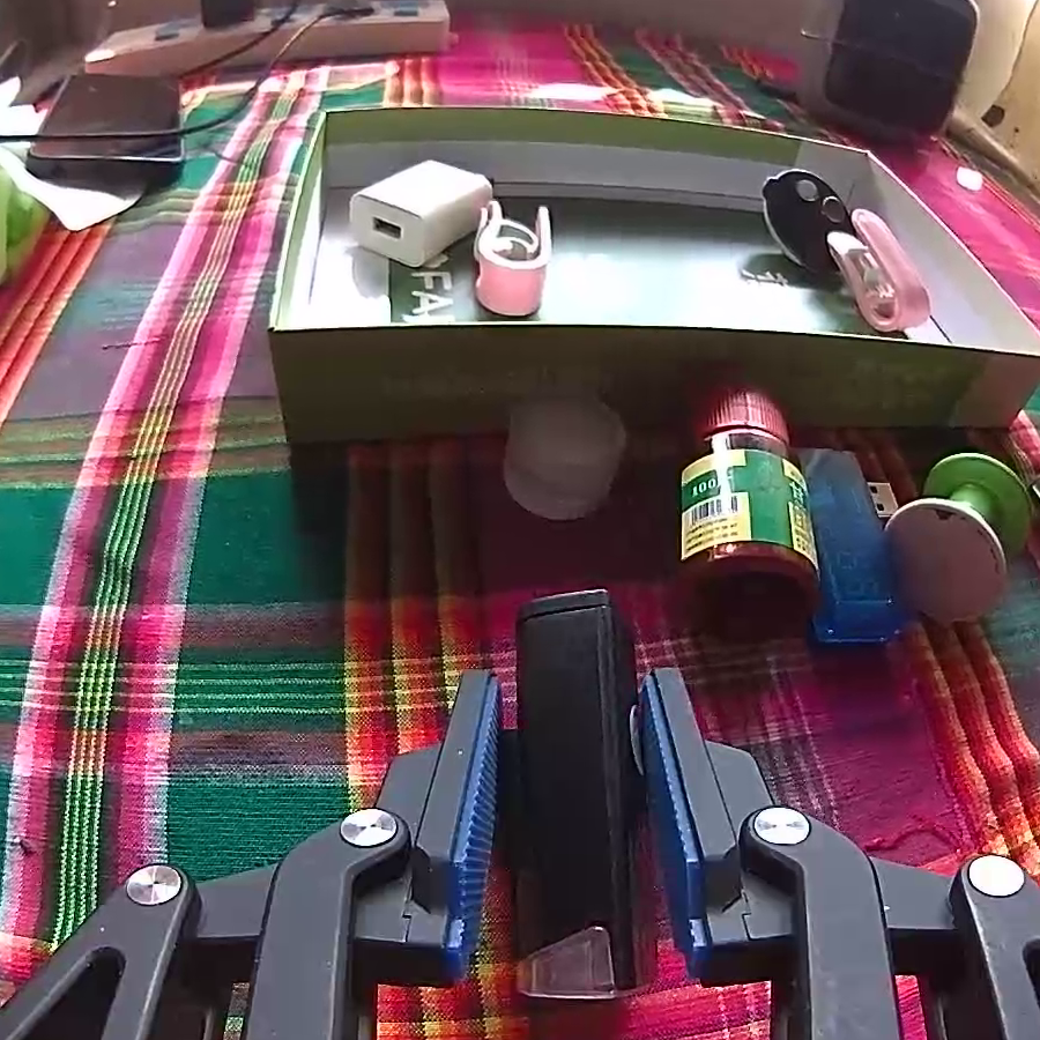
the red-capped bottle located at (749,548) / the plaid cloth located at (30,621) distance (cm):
15.9
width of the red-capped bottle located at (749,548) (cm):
2.7
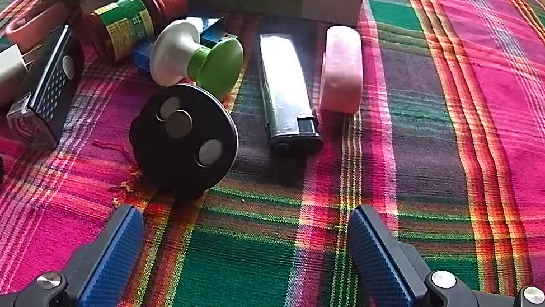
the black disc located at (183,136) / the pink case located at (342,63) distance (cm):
7.7
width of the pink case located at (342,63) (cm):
1.8
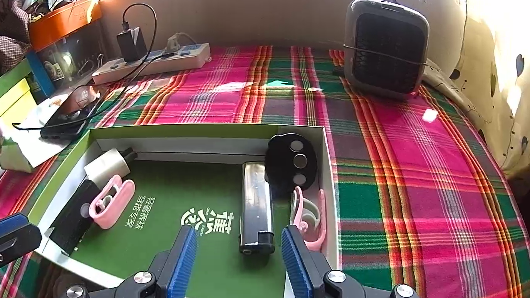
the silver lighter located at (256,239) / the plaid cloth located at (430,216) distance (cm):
15.1
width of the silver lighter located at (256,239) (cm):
2.0
